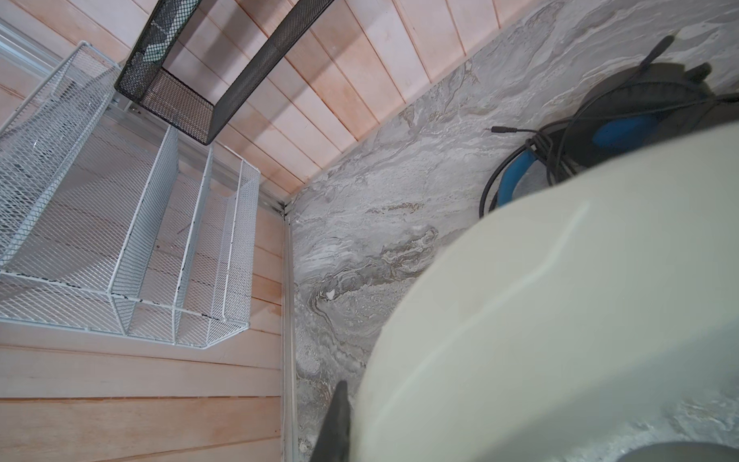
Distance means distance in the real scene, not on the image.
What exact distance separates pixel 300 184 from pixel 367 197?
0.28m

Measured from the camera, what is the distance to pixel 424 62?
567 mm

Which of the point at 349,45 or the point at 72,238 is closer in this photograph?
the point at 72,238

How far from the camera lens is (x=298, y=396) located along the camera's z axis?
0.47 meters

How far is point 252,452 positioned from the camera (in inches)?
17.92

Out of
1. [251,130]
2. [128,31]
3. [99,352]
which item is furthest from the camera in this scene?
[251,130]

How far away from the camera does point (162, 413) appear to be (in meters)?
0.38

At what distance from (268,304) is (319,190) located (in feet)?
0.91

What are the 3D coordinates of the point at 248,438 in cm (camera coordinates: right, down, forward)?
(-21.4, 34.4, 46.0)

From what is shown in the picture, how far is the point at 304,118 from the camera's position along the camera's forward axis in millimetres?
611

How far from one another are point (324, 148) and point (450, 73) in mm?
315

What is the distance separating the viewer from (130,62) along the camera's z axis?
0.36 metres

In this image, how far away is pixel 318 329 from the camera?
0.50m

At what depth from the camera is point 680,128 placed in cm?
22.9

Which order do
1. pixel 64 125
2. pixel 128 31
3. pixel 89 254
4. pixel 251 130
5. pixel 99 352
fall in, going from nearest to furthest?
pixel 64 125
pixel 99 352
pixel 89 254
pixel 128 31
pixel 251 130

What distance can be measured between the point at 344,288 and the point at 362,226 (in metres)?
0.12

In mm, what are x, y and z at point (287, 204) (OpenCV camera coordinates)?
(-235, -68, 761)

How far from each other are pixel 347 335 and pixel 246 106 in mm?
482

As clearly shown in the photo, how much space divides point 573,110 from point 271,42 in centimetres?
45.0

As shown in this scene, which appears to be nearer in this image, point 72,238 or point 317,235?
point 72,238

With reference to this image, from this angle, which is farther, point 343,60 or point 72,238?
point 343,60

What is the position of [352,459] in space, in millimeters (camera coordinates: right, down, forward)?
(-4, 51, 62)

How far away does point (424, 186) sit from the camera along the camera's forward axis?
48.0cm
